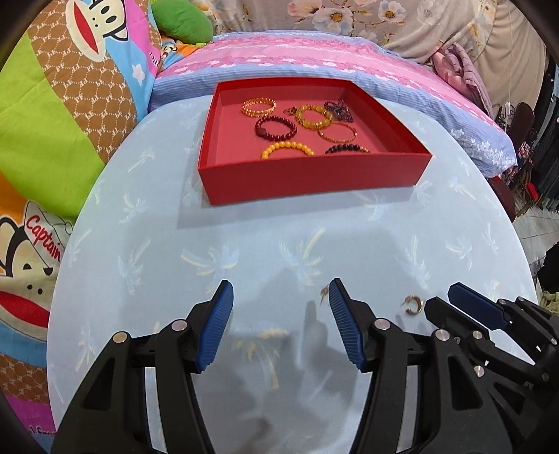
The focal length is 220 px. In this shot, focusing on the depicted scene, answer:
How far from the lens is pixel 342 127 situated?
0.954 feet

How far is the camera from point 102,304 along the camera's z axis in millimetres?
140

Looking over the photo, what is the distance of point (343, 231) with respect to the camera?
0.189 m

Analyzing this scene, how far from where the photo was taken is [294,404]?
111mm

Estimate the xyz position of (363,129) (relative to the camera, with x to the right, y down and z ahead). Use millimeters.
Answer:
(131, -152, 292)

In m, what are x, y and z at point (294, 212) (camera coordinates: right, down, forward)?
(0.014, -0.013, 0.200)

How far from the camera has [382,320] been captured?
2.98 inches

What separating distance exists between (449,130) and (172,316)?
71.0 centimetres

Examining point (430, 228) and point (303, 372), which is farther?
point (430, 228)

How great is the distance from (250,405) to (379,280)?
14.1cm

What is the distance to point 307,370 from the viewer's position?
126 mm

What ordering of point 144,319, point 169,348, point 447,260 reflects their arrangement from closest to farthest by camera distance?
point 169,348, point 144,319, point 447,260

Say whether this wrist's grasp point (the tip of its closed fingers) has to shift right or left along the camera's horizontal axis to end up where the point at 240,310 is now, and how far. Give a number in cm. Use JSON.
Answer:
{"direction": "left", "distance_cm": 2.9}

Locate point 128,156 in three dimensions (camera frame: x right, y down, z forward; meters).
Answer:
(-0.230, -0.106, 0.256)

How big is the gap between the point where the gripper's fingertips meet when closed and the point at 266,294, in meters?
0.033

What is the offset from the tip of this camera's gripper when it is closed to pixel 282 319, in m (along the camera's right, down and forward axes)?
(0.002, 0.033, 0.017)

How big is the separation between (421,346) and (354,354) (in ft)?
0.096

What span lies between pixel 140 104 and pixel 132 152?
168 millimetres

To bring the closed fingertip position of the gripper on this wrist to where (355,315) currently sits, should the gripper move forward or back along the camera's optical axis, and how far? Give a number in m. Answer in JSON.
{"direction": "back", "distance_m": 0.048}

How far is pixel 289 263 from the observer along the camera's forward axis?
173 millimetres

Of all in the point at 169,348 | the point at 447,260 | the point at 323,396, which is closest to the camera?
the point at 169,348

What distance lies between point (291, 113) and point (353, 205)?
19.6 cm

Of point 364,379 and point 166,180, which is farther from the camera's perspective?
point 166,180

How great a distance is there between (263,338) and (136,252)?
14.2 centimetres

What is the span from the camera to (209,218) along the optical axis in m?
0.195

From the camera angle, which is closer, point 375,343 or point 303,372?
point 375,343

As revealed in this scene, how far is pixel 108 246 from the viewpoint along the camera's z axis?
17.3cm
